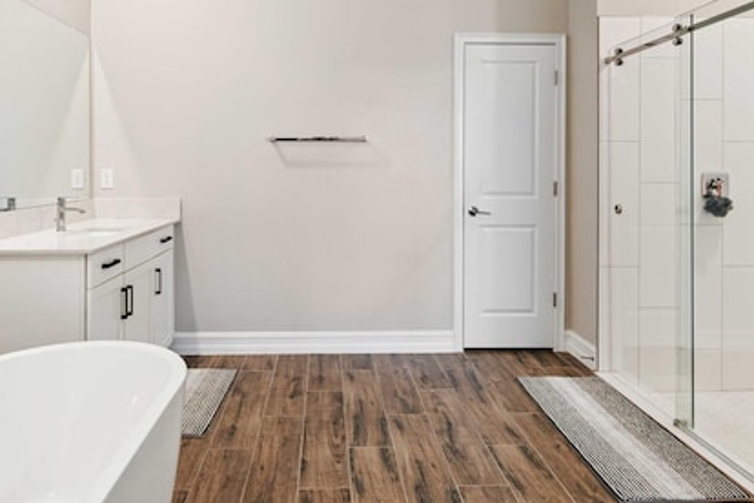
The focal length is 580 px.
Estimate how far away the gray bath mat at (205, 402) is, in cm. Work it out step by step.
Opposite edges: (199, 367), (199, 437)
True span ≈ 36.9 cm
Apparent span = 437 - 367 = 70 px
Depth = focal length * true span / apparent span = 580 * 36.9 / 70 = 305.7 cm
